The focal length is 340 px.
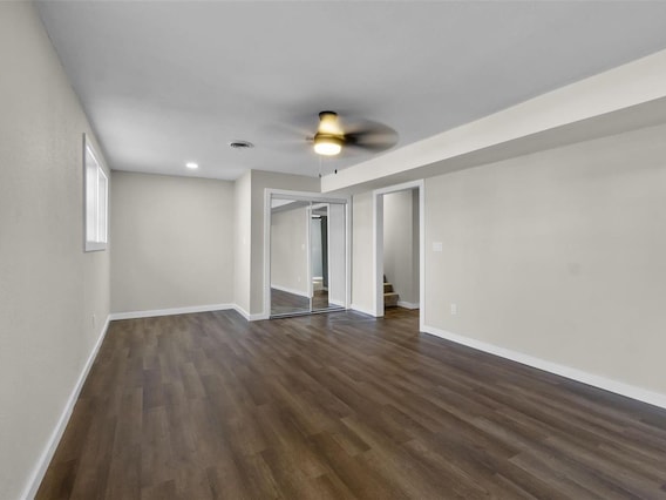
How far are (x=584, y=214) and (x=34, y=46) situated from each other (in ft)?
13.4

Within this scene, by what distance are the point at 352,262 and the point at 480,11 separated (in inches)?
195

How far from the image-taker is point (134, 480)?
184cm

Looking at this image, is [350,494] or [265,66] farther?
[265,66]

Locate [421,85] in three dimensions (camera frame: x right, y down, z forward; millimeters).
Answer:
(691, -1276, 2603)

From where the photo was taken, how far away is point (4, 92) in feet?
4.81

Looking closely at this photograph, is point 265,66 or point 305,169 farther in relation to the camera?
point 305,169

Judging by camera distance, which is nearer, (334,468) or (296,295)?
(334,468)

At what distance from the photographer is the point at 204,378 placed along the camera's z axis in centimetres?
321

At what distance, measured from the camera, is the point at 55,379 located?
2215 mm

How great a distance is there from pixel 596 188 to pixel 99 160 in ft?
17.1

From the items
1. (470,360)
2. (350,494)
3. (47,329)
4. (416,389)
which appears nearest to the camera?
(350,494)

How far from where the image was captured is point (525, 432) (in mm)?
2192

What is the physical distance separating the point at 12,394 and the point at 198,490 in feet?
3.09

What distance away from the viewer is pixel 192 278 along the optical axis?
6.26 metres

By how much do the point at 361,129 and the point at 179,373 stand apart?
3.02 m

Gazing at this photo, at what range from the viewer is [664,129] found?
2521 mm

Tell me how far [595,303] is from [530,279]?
0.62 meters

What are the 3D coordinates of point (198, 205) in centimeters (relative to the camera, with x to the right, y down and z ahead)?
(-242, -80, 630)

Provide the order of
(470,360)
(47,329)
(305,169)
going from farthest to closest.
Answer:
(305,169) > (470,360) > (47,329)

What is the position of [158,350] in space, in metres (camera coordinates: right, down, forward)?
(-2.04, 1.18, 4.09)

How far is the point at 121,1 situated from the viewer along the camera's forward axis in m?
1.77

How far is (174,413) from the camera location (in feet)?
8.40
